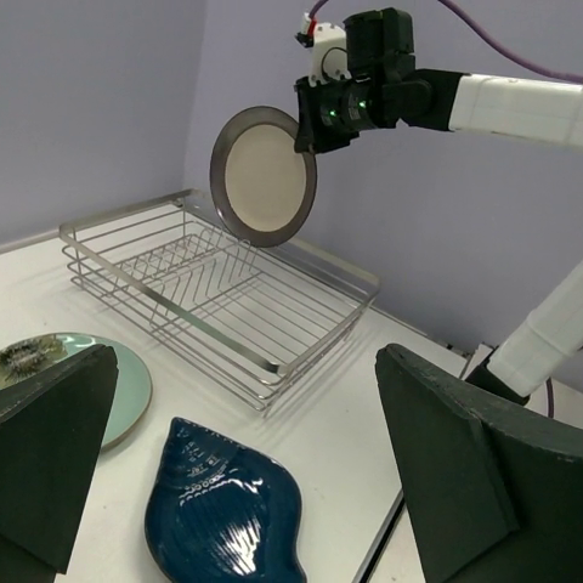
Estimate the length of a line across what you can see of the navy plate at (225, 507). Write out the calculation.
True size ≈ 14.9 cm
Edges: (150, 500), (300, 500)
Size in pixels = 300 − 150 = 150 px
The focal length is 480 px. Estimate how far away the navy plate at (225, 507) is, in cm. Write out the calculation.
Depth = focal length × true size / size in pixels = 480 × 14.9 / 150 = 47.7 cm
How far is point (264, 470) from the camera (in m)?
0.50
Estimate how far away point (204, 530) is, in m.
0.43
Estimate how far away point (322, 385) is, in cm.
68.2
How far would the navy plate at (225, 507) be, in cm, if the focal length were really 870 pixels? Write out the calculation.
Depth = focal length × true size / size in pixels = 870 × 14.9 / 150 = 86.4 cm
